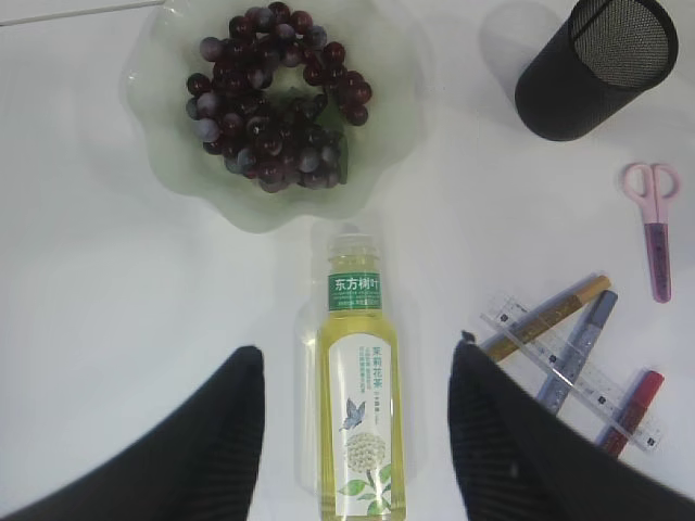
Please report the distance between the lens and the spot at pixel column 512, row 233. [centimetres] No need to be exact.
approx. 46 cm
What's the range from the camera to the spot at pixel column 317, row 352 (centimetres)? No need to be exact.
approx. 39 cm
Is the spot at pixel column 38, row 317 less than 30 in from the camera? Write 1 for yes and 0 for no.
1
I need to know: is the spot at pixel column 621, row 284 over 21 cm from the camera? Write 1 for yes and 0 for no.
1
